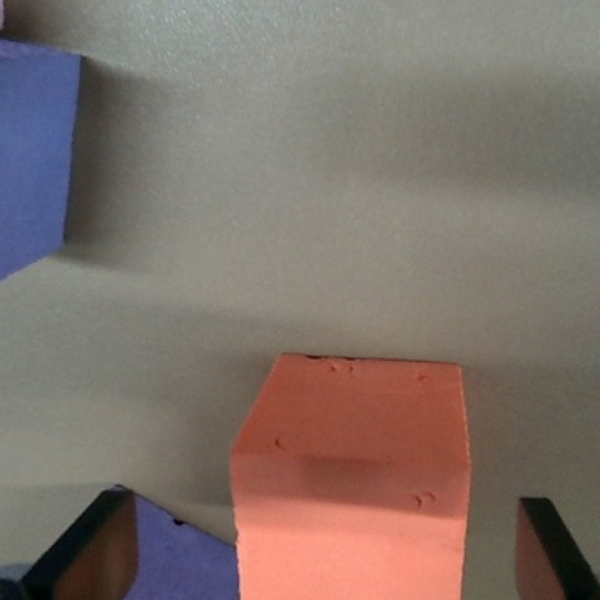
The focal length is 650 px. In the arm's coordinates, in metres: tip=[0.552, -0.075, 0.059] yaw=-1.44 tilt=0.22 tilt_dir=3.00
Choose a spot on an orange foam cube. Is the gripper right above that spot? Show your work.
Orange foam cube: pixel (355, 520)
Where the gripper would land: (330, 513)
Offset right in the picture: about 0.007 m
Offset up in the picture: about -0.002 m
Picture right, in the arm's axes = (cos(yaw), sin(yaw)) = (cos(-1.44), sin(-1.44)) = (0.130, -0.991)
Picture up, in the arm's axes = (-sin(yaw), cos(yaw)) = (0.991, 0.130)
Move = offset right * picture right + offset up * picture up = 0.007 * (0.130, -0.991) + (-0.002) * (0.991, 0.130) = (-0.001, -0.007) m
Goal = tip + move = (0.552, -0.075) + (-0.001, -0.007) = (0.551, -0.082) m
Distance to move = sqrt((-0.001)^2 + (-0.007)^2) = 0.007 m
Lined up (within 0.02 m)? 0.007 < 0.02, so yes
